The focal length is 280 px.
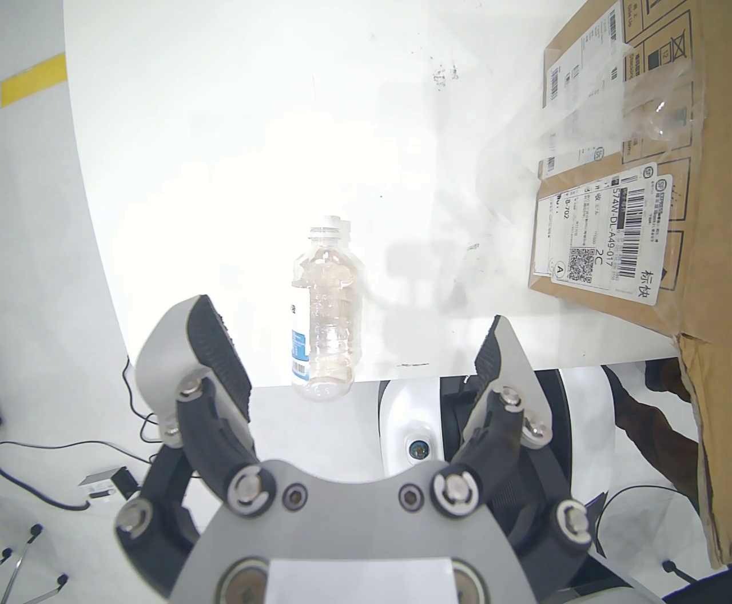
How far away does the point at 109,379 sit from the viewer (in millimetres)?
1071

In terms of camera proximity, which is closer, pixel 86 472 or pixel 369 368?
pixel 369 368

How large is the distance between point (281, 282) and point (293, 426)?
876mm

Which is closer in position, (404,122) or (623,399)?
(404,122)

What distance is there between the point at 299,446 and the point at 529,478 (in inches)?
43.82

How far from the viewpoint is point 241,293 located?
0.314 meters

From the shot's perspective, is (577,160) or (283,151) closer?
(577,160)

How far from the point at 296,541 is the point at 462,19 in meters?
0.391

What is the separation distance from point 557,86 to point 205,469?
0.359m

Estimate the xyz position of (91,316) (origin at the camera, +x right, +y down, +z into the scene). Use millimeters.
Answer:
(-1042, 48, 1021)

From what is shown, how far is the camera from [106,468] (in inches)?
45.91

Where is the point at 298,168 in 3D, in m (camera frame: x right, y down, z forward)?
(-0.059, -0.142, 0.282)

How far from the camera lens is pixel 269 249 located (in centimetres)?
30.1

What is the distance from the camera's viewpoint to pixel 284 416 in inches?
40.04

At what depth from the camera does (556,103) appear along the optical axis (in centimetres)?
23.0

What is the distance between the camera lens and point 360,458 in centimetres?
103.6

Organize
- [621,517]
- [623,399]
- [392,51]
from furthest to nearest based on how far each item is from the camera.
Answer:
[621,517], [623,399], [392,51]

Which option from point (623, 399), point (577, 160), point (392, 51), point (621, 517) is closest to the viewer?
point (577, 160)

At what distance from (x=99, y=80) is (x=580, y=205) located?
0.503 m

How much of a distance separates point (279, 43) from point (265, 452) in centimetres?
118.7

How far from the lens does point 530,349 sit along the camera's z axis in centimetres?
30.4

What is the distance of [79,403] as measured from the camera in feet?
3.620

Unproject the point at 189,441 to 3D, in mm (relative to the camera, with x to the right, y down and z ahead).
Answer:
(-45, 37, 71)
